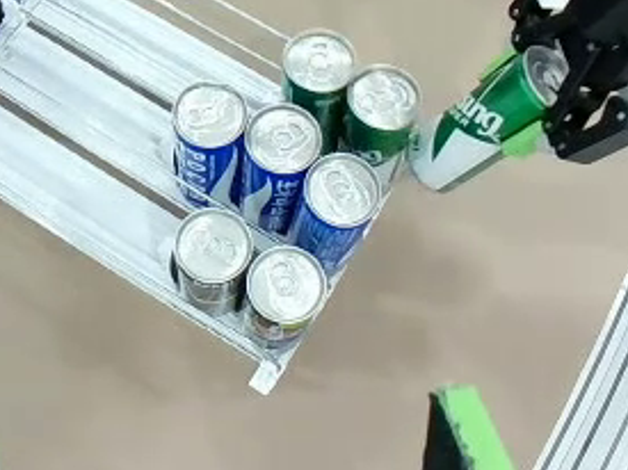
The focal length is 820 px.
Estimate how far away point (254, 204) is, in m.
0.607
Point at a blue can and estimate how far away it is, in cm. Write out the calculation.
Position in the image: (336, 208)
Endpoints: (304, 195), (366, 229)
Size in the image = sqrt((366 - 304)**2 + (229 - 195)**2) = 71 px
Physical size ~ 4.6 cm
Distance = focal length * physical size / size in the image = 820 * 4.6 / 71 = 53.1 cm
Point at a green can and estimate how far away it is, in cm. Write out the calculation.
Position in the image: (316, 55)
Endpoints: (285, 82), (343, 94)
Size in the image = sqrt((343 - 285)**2 + (94 - 82)**2) = 59 px
Physical size ~ 4.1 cm
Distance = focal length * physical size / size in the image = 820 * 4.1 / 59 = 57.0 cm
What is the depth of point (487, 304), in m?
0.649
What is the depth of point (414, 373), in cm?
62.8
